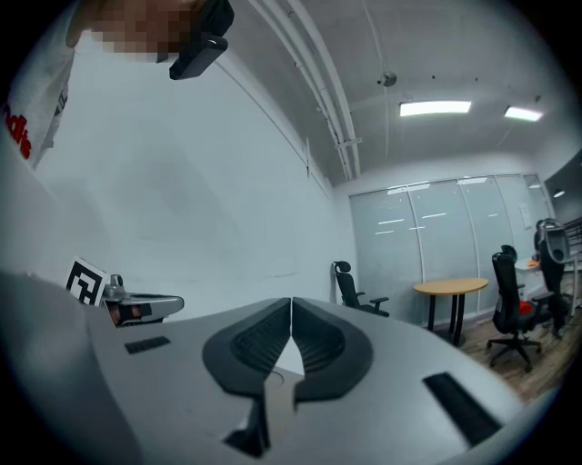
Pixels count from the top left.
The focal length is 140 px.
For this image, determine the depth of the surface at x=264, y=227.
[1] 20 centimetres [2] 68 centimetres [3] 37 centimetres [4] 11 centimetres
2
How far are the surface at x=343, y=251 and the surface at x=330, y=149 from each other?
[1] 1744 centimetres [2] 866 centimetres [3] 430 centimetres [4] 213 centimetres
4
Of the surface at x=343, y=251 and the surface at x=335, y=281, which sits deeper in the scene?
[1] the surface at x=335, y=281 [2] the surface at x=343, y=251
2
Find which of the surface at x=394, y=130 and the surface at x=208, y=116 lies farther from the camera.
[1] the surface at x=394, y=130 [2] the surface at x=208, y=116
1
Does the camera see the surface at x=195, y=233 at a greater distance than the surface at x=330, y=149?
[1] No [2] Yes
1
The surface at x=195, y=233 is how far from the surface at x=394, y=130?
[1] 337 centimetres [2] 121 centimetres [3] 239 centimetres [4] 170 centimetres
1
